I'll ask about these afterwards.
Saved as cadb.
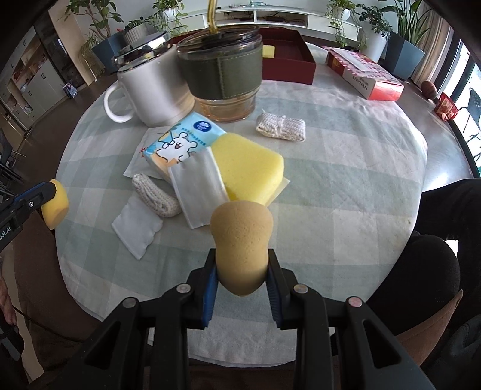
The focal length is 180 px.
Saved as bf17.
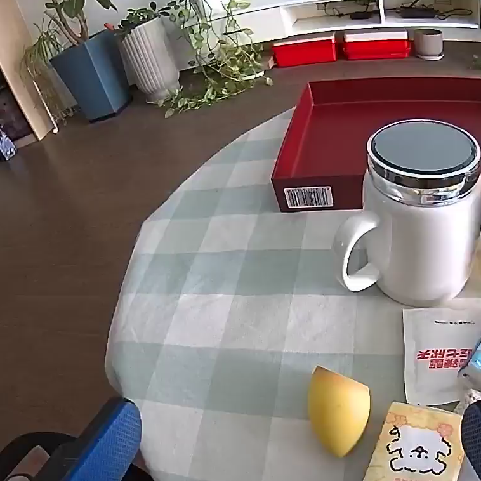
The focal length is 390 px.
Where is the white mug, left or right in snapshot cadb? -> left
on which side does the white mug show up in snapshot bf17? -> right
